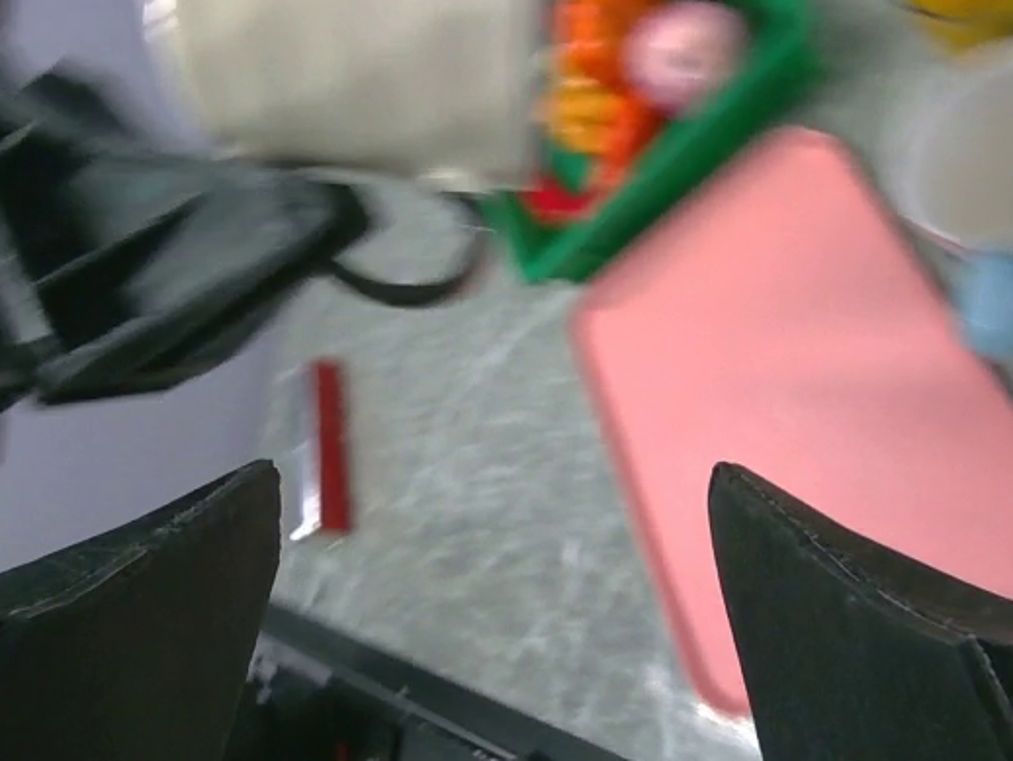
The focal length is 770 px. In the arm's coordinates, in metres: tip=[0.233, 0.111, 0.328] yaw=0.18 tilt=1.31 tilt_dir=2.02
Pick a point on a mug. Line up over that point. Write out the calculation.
Mug: at (1012, 151)
Where the gripper would land: (986, 574)
Error right in the picture ≈ 0.062 m
Error up in the picture ≈ 0.154 m
Picture right, in the arm's axes = (cos(yaw), sin(yaw)) = (cos(0.18), sin(0.18)) = (0.984, 0.179)
Picture up, in the arm's axes = (-sin(yaw), cos(yaw)) = (-0.179, 0.984)
Move = error right * picture right + error up * picture up = 0.062 * (0.984, 0.179) + 0.154 * (-0.179, 0.984) = (0.033, 0.163) m
Target = tip + move = (0.233, 0.111) + (0.033, 0.163) = (0.266, 0.274) m
Distance to move = sqrt(0.033^2 + 0.163^2) = 0.166 m
Already lined up (within 0.02 m)? 0.166 >= 0.02, so no
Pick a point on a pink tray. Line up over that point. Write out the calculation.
Pink tray: at (773, 337)
Where the gripper would land: (986, 574)
Error right in the picture ≈ -0.092 m
Error up in the picture ≈ 0.145 m
Picture right, in the arm's axes = (cos(yaw), sin(yaw)) = (cos(0.18), sin(0.18)) = (0.984, 0.179)
Picture up, in the arm's axes = (-sin(yaw), cos(yaw)) = (-0.179, 0.984)
Move = error right * picture right + error up * picture up = -0.092 * (0.984, 0.179) + 0.145 * (-0.179, 0.984) = (-0.116, 0.126) m
Target = tip + move = (0.233, 0.111) + (-0.116, 0.126) = (0.117, 0.237) m
Distance to move = sqrt((-0.116)^2 + 0.126^2) = 0.171 m
Already lined up (within 0.02 m)? 0.171 >= 0.02, so no
